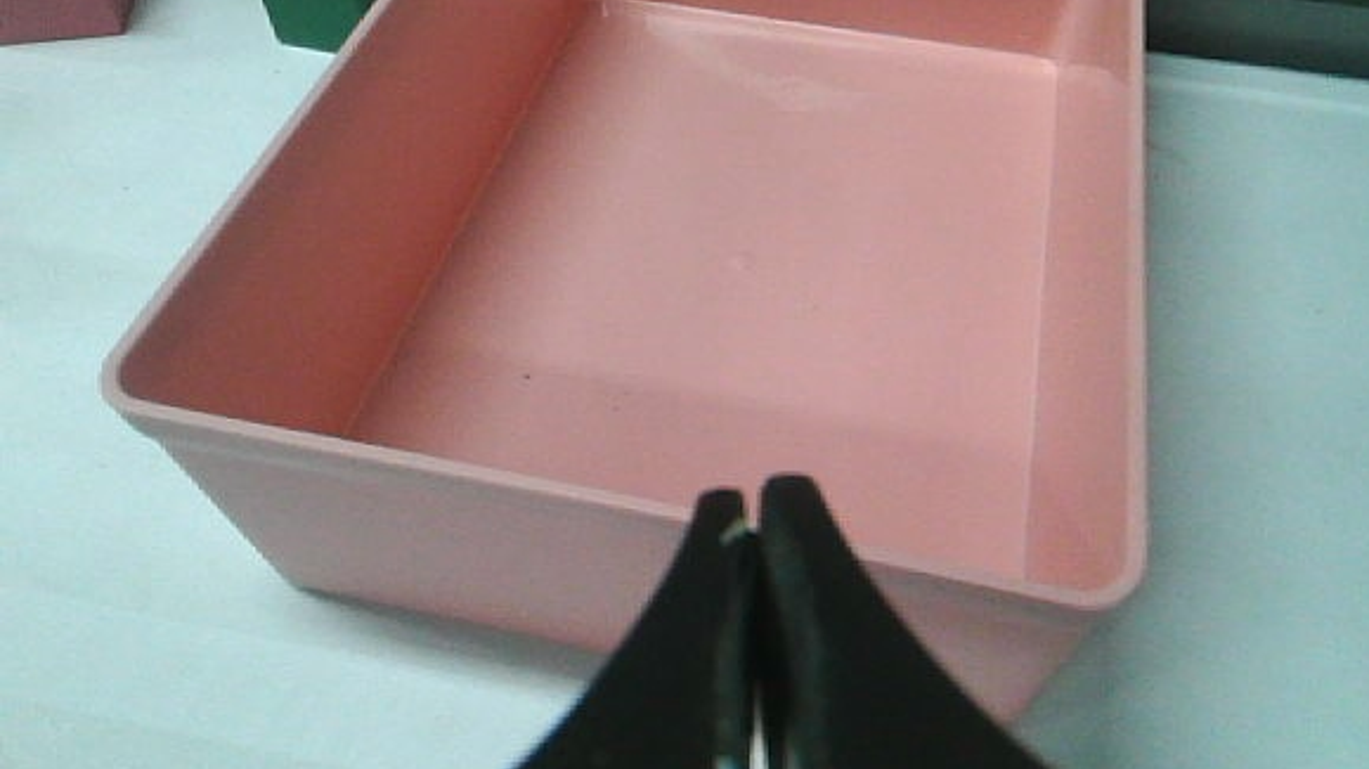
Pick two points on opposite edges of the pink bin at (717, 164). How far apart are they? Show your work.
True span ≈ 23.8 cm
Opposite edges: (244, 183), (1141, 287)
Span in pixels = √((1141 - 244)² + (287 - 183)²) = 903 px
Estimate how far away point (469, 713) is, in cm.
31.9
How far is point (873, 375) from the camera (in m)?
0.397
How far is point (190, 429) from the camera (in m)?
0.267
